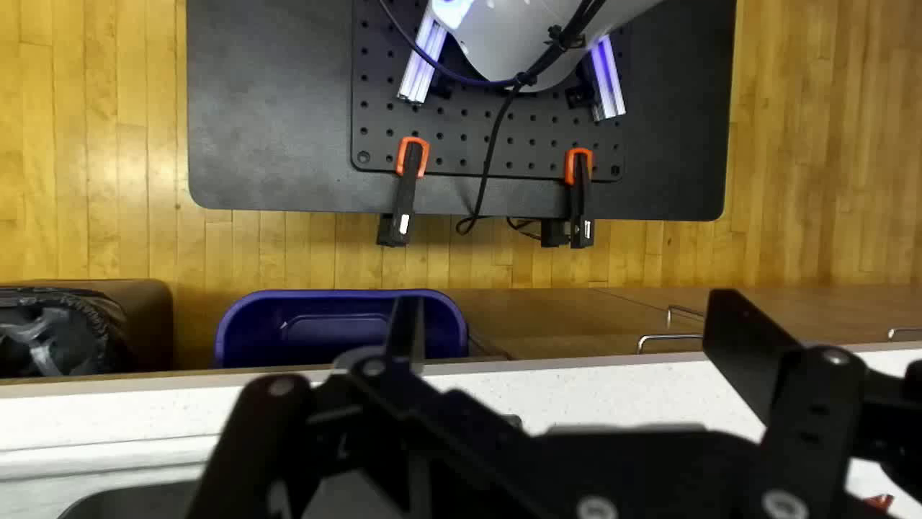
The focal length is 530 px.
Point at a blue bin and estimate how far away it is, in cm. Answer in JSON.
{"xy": [286, 326], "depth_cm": 104.7}
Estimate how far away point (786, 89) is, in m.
1.514
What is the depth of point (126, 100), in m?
1.103
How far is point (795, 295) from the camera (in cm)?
137.6
